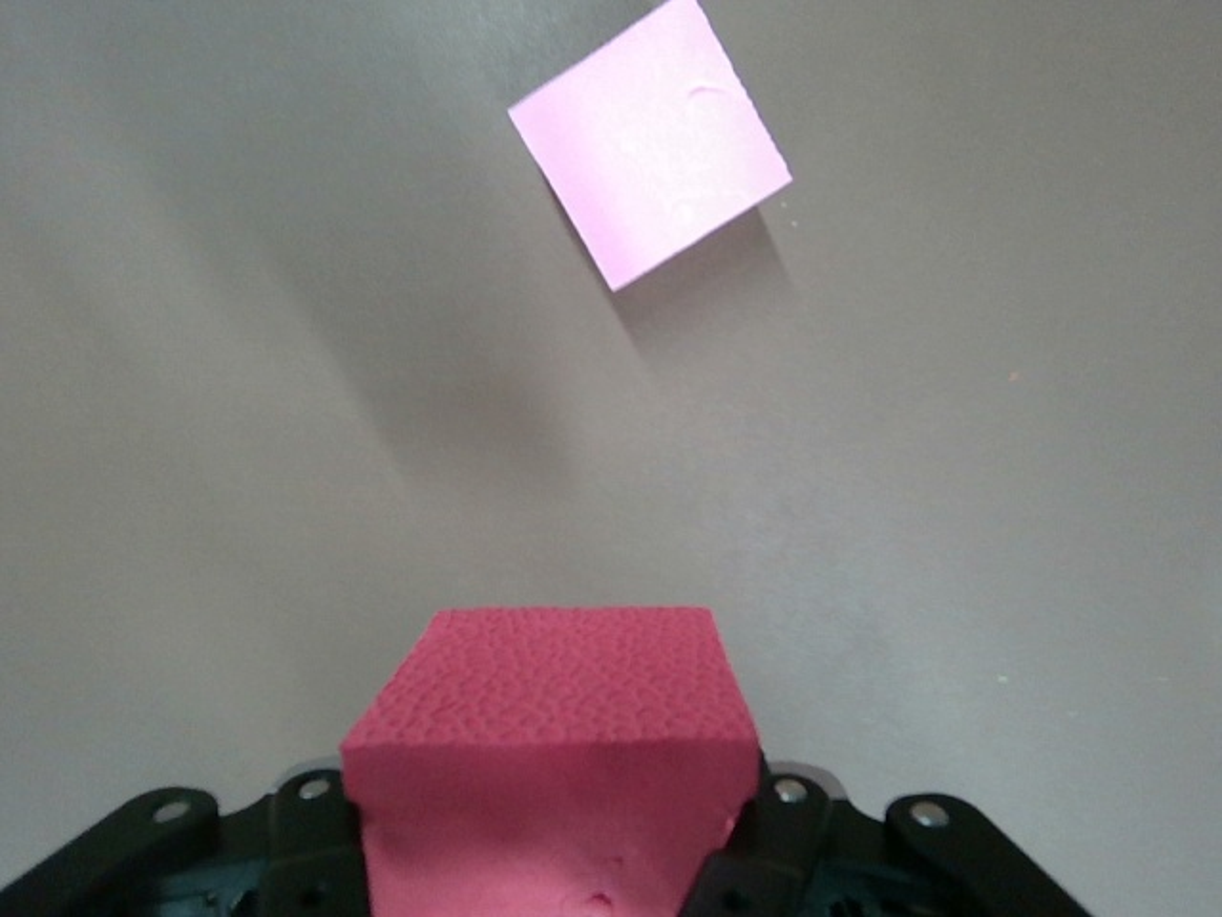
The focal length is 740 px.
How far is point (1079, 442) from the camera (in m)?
0.295
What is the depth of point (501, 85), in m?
0.266
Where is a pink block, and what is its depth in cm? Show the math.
Pixel: (554, 763)
Edges: (344, 762), (757, 762)
Size in pixels = 757 - 344 = 413 px
Real size: about 6.1 cm
Distance = focal length * real size / size in pixels = 740 * 6.1 / 413 = 10.9 cm
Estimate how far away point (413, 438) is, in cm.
29.6
